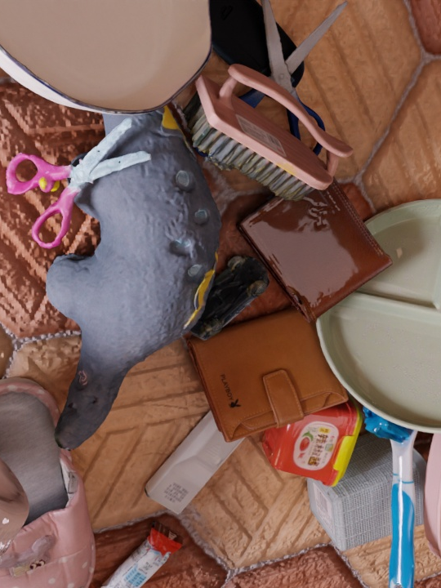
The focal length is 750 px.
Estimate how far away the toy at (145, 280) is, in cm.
61.0
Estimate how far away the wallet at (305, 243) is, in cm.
69.4
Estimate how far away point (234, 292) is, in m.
0.675
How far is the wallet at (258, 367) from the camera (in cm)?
71.5
